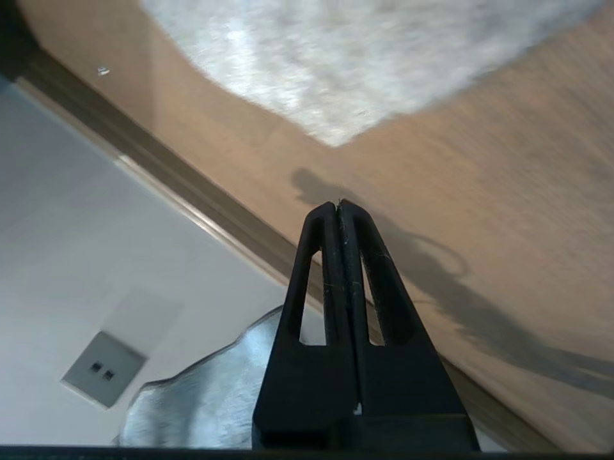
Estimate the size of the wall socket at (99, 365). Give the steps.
Real size ≈ 8.6 cm
Edge pixels: (82, 353), (127, 386)
Apparent size = √((127 − 82)² + (386 − 353)²) = 56 px
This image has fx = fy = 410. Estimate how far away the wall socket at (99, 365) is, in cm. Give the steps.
Distance from the camera = focal length × real size ÷ apparent size = 410 × 8.6 ÷ 56 = 63.0 cm
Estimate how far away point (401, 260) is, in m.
0.49
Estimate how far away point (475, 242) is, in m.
0.34
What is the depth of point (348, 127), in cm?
29.5
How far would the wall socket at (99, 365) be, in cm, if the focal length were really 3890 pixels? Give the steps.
Distance from the camera = focal length × real size ÷ apparent size = 3890 × 8.6 ÷ 56 = 597.4 cm
